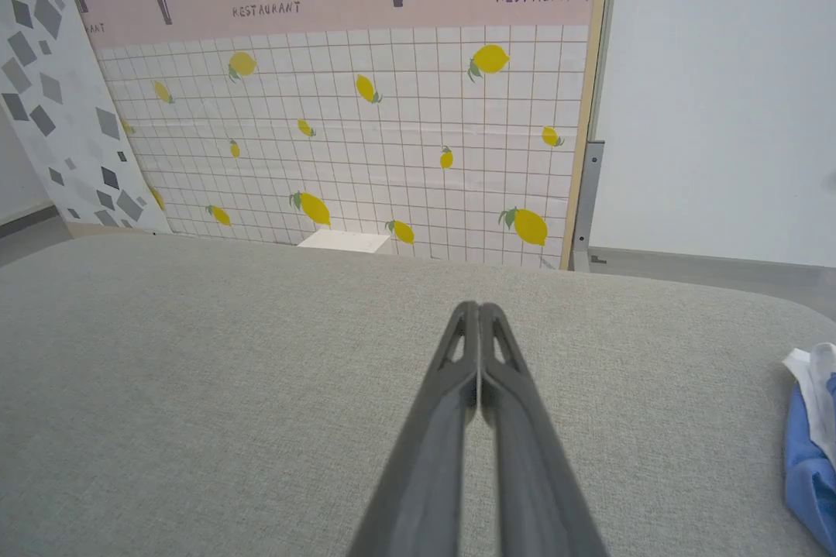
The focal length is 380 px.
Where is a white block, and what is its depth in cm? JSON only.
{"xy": [373, 241], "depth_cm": 101.5}
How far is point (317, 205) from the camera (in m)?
1.052
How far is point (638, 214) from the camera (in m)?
0.998
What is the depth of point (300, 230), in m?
1.113
